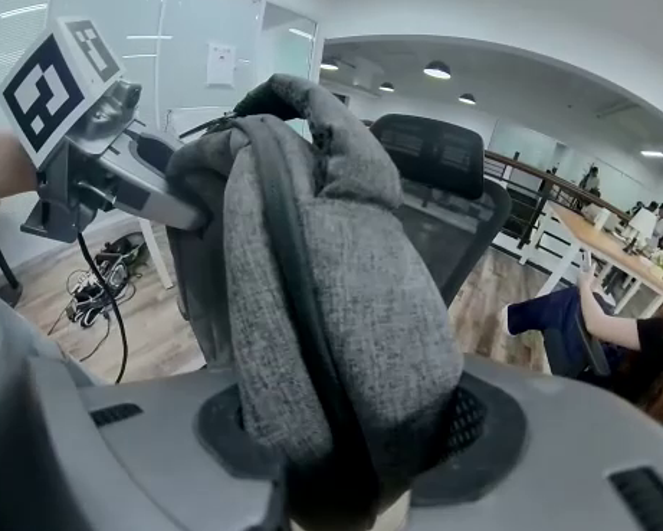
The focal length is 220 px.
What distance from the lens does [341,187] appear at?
8.3cm

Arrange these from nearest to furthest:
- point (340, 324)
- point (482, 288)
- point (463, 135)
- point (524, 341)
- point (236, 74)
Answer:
point (340, 324), point (463, 135), point (524, 341), point (482, 288), point (236, 74)

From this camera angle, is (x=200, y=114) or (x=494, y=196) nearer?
(x=494, y=196)

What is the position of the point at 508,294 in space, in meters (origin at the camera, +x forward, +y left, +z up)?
(1.509, -1.500, -0.282)

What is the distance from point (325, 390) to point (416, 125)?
23.15 inches

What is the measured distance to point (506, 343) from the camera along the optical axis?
113.6 cm

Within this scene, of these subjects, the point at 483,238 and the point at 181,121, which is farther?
the point at 181,121

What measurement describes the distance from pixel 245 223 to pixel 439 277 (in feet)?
1.890

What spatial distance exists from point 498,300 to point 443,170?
5.047 feet

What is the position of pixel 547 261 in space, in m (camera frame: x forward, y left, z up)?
(1.842, -2.521, -0.010)

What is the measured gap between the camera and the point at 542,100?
2.515m

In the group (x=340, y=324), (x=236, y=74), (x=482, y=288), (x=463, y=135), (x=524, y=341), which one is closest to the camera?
(x=340, y=324)

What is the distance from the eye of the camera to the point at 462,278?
20.51 inches

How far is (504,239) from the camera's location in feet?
6.809

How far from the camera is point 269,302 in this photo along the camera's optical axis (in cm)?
7.4

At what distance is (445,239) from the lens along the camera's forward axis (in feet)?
1.732

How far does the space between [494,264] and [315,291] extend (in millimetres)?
2410

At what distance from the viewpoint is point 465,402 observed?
6.9cm

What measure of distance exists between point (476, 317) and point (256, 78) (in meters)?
3.394

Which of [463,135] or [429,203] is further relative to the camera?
[429,203]

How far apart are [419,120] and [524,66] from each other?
4.890 meters

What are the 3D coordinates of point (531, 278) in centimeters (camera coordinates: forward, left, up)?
(171.6, -205.7, -18.4)

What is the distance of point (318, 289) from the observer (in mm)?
75
